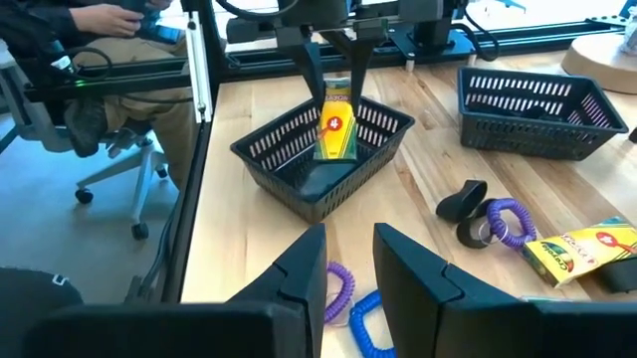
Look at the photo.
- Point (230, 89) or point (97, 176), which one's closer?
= point (230, 89)
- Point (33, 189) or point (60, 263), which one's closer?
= point (60, 263)
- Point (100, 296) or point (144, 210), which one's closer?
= point (100, 296)
